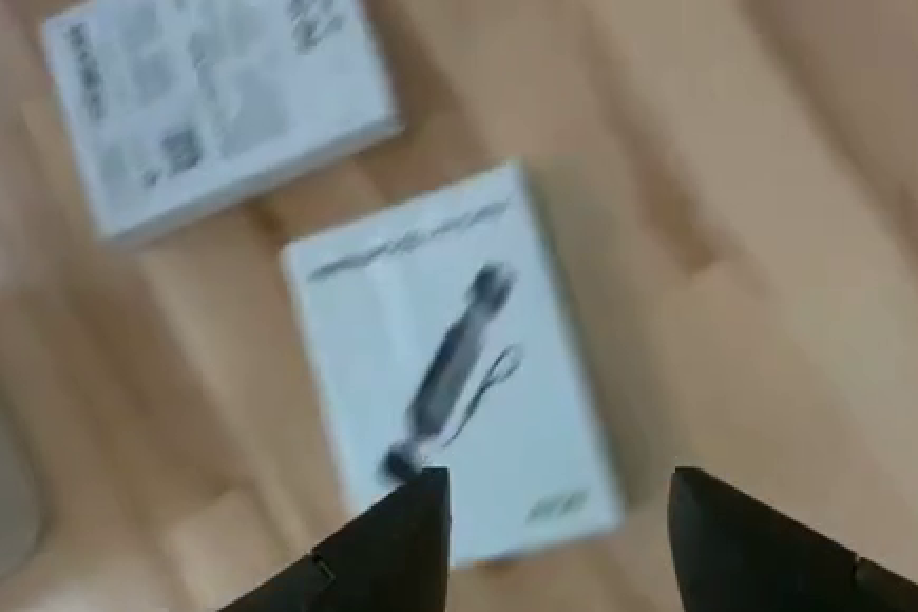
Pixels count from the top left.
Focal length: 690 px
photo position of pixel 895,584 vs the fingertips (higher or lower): Lower.
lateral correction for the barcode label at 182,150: Left.
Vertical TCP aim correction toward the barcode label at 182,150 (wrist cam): Up.
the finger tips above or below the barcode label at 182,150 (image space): Below.
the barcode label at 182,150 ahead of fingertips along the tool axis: 0.153 m.
